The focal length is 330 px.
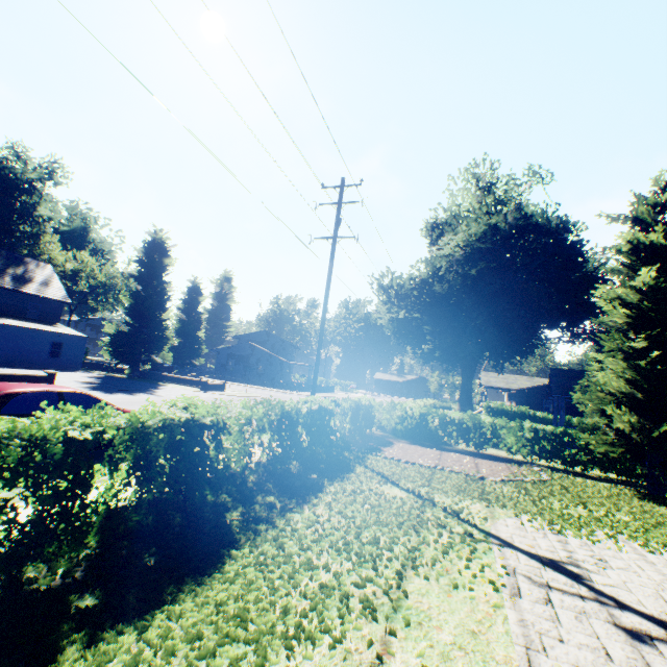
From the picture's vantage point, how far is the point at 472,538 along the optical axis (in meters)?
6.41

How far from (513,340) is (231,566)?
101 feet

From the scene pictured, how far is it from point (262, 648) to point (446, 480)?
8.21 meters

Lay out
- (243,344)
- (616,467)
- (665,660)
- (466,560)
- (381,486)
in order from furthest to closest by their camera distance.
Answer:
(243,344) → (616,467) → (381,486) → (466,560) → (665,660)

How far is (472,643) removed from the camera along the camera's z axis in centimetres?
367

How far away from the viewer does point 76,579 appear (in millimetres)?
3783

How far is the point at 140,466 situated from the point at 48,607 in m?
1.67

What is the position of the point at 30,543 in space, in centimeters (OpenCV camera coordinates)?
(-338, 235, 373)

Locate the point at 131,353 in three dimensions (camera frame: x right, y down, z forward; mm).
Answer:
(-19766, 1992, 32688)

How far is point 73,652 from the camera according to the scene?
2920 mm

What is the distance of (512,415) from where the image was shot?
42.1 m

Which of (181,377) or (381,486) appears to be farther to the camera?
(181,377)

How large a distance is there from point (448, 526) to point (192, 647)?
5308mm

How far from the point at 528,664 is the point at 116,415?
5.90 metres

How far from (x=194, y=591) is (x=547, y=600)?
473 cm

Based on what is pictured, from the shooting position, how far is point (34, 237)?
38969mm

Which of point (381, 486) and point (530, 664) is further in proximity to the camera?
point (381, 486)

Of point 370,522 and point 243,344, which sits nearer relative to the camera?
point 370,522

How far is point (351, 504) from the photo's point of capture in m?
7.17

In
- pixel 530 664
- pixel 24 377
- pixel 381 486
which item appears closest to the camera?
pixel 530 664

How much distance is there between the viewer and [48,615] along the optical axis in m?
3.21

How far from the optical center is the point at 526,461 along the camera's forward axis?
15.9 metres

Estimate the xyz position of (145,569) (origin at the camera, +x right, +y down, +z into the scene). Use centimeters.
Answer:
(-232, 291, 412)
